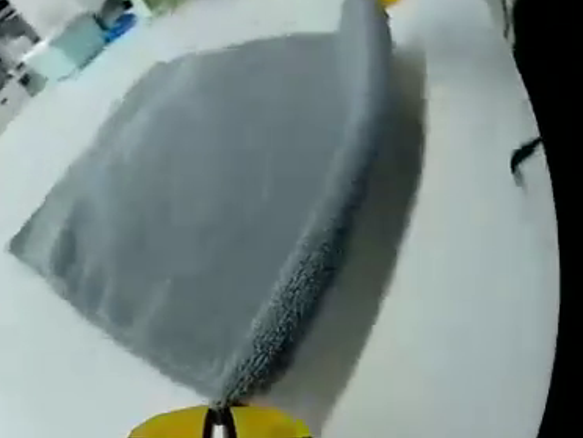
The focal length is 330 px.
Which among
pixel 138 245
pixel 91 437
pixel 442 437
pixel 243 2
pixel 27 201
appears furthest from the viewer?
pixel 243 2

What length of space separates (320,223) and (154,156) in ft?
0.59

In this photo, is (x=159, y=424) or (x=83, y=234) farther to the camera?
(x=83, y=234)

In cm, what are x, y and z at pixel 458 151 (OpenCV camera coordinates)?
(11.0, -4.5, 19.4)

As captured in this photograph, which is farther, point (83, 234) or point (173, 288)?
point (83, 234)

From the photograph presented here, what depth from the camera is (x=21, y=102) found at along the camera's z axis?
71.88 inches

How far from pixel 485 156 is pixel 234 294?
178 millimetres

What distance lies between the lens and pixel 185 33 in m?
0.49

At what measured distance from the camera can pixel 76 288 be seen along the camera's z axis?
20.6cm

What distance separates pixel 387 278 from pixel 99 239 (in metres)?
0.21

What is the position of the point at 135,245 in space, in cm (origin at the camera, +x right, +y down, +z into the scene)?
(-10.8, 1.7, 21.3)

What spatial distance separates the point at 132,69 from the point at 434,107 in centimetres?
47.6

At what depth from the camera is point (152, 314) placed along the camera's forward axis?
17.5cm

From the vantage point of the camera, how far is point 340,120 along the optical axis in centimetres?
22.5

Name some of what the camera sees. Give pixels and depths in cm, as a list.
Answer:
- white table [27,391]: 16.5 cm
- grey towel [215,203]: 21.4 cm

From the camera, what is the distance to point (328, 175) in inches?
7.83

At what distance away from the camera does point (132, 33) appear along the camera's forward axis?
680mm

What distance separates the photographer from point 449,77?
238 mm
